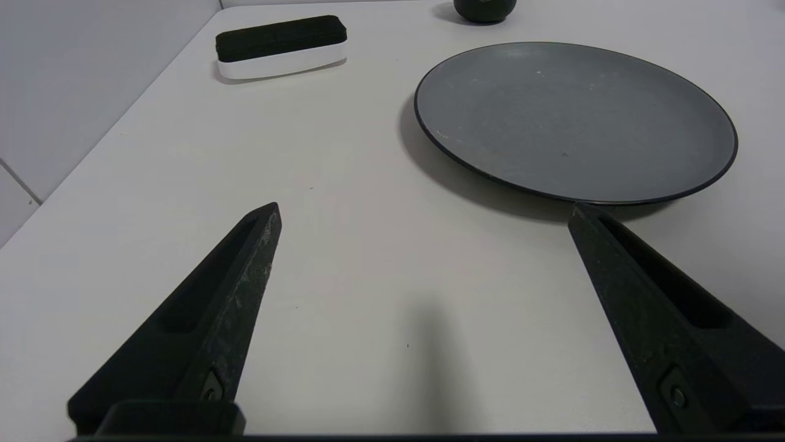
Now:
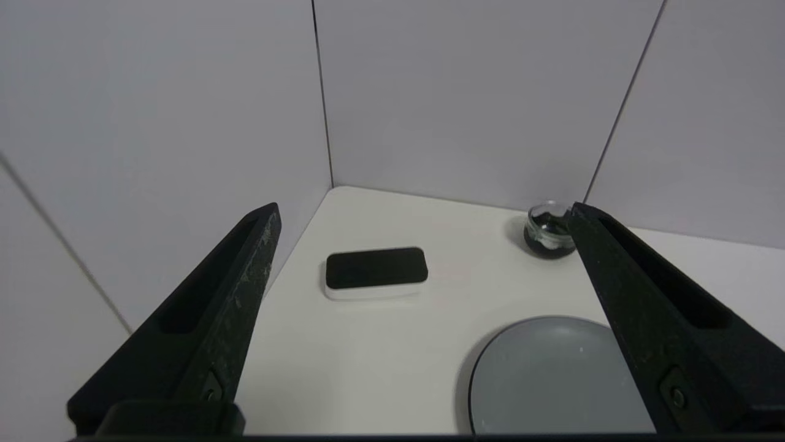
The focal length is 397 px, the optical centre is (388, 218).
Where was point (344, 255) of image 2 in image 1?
[239, 31]
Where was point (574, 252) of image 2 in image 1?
[512, 10]
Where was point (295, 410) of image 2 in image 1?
[191, 177]
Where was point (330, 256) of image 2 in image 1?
[219, 35]
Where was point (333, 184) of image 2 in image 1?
[223, 6]
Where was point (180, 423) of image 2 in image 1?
on the gripper
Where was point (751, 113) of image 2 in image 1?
out of view
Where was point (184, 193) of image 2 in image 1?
out of view
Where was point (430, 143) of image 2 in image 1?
out of view
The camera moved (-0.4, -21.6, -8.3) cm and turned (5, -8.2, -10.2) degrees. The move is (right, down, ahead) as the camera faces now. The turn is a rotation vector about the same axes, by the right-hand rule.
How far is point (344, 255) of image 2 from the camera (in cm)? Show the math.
Same point in image 1: (239, 31)
Lens distortion: small
With the camera's turn undone = (239, 31) rotated by (-5, 8.2, 10.2) degrees = (334, 61)
Disparity in y = 61 - 255 = -194 px
Pixels from centre = 61 - 218 = -157 px
Depth = (focal length * move down - pixels from centre * move ahead) / disparity = (397 * (-21.6) - (-157) * (-8.3)) / (-194) = (-8575.2 - 1303.1) / (-194) = -9878.3 / (-194) = 50.9 cm
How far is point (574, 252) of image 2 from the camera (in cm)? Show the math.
Same point in image 1: (512, 10)
Lens distortion: small
With the camera's turn undone = (512, 10) rotated by (-5, 8.2, 10.2) degrees = (605, 71)
Disparity in y = 71 - 252 = -181 px
Pixels from centre = 71 - 218 = -147 px
Depth = (focal length * move down - pixels from centre * move ahead) / disparity = (397 * (-21.6) - (-147) * (-8.3)) / (-181) = (-8575.2 - 1220.1) / (-181) = -9795.3 / (-181) = 54.1 cm
